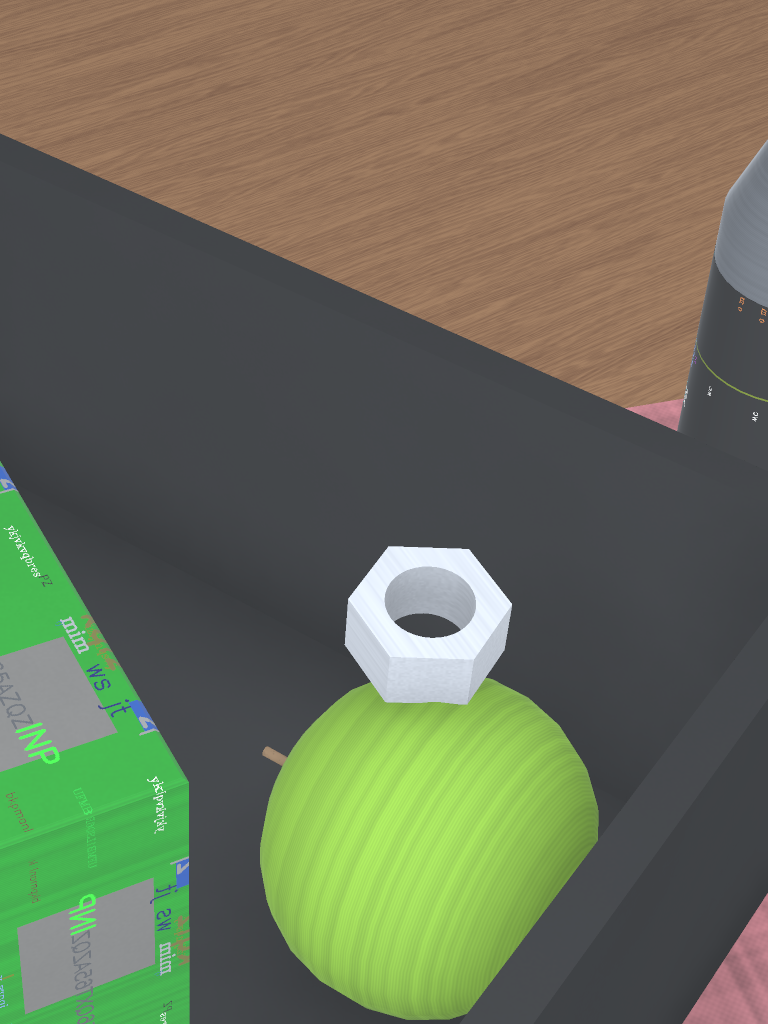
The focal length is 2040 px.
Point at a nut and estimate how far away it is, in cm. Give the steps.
Position in the image: (435, 592)
Edges: (346, 622), (507, 628)
Span in pixels = √((507 − 346)² + (628 − 622)²) = 161 px
Actual span ≈ 3.6 cm
Depth = focal length × actual span / span in pixels = 2040 × 3.6 / 161 = 45.6 cm
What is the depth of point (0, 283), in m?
0.577
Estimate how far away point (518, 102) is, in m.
2.145
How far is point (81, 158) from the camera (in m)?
2.012
